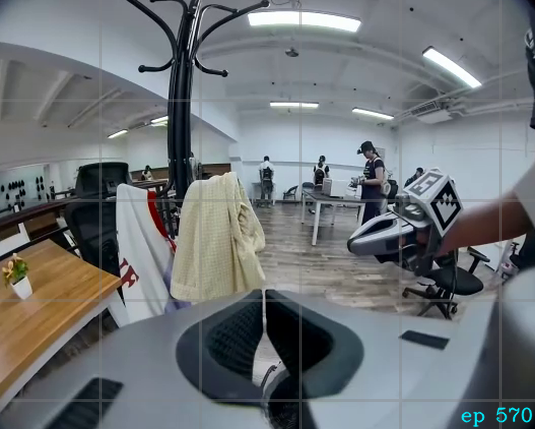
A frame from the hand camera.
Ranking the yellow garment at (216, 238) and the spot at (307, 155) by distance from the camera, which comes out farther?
the spot at (307, 155)
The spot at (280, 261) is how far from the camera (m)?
around 1.87 m
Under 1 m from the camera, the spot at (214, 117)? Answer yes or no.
no
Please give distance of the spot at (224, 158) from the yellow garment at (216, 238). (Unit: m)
around 5.39 m
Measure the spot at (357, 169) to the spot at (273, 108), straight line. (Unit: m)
around 3.41 m
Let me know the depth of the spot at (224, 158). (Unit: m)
around 5.08 m
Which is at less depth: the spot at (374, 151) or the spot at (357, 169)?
the spot at (374, 151)
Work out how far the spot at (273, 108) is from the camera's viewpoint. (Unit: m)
around 4.21 m
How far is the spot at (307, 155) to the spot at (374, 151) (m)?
around 2.91 m
